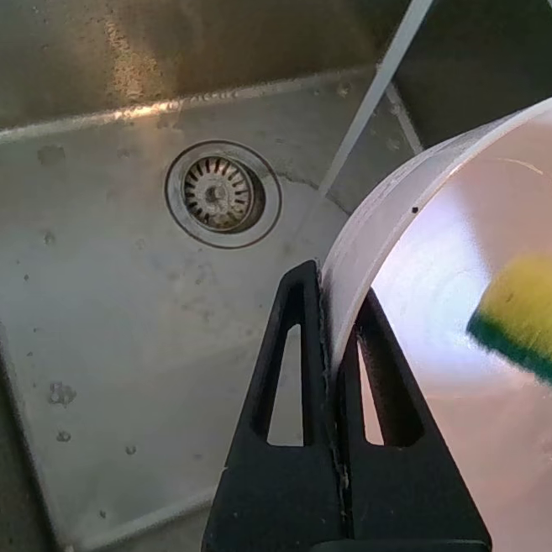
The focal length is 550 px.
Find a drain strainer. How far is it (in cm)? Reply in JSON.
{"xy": [222, 188], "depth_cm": 54.5}
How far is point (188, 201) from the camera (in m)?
0.530
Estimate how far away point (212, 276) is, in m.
0.520
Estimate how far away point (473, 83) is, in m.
0.521
